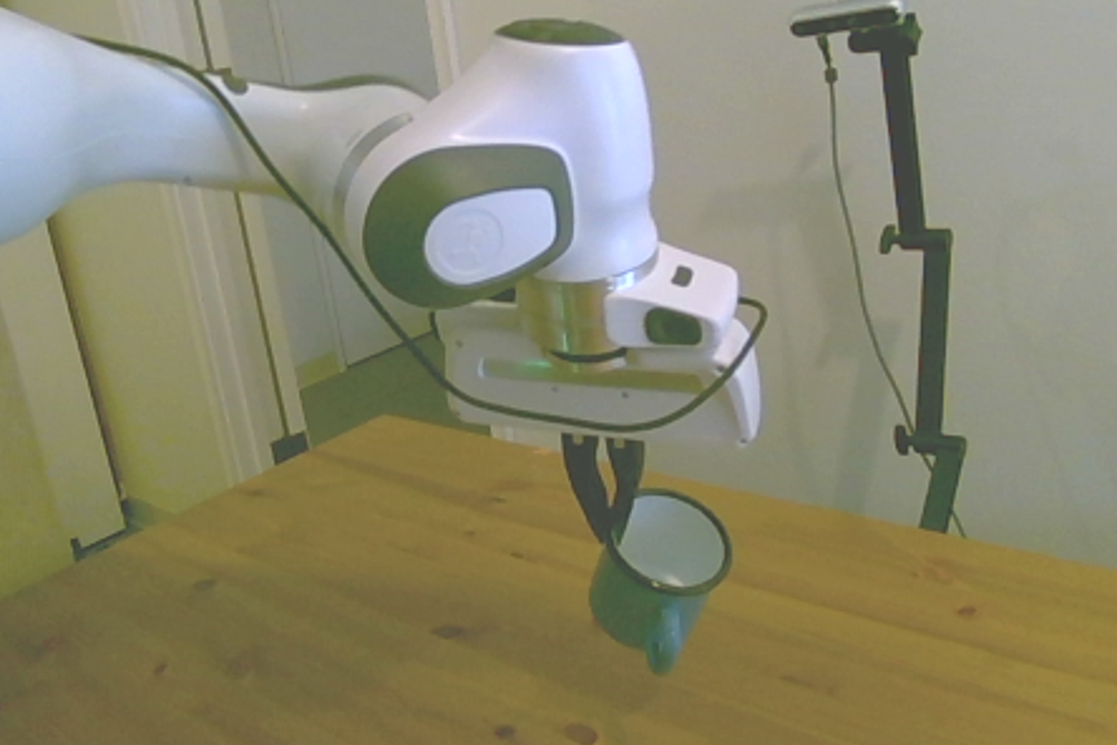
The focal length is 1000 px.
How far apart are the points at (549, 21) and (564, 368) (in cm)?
20.8
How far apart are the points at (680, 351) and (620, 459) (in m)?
0.107
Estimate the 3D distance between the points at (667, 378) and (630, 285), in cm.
7.2
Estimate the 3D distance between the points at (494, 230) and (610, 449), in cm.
20.9
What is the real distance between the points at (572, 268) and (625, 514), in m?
0.202
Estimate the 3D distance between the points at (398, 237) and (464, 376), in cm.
17.9
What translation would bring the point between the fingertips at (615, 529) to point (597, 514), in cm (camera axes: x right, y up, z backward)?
-1.3, 1.4, 1.6
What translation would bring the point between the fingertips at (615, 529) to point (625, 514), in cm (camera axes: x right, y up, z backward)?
0.5, 1.5, 2.4
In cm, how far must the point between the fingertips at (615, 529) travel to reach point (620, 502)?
3.7
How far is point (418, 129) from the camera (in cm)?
48.8
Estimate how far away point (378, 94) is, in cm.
55.3
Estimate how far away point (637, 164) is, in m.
0.526
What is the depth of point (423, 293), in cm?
49.5
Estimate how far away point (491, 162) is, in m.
0.479
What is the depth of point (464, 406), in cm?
64.9
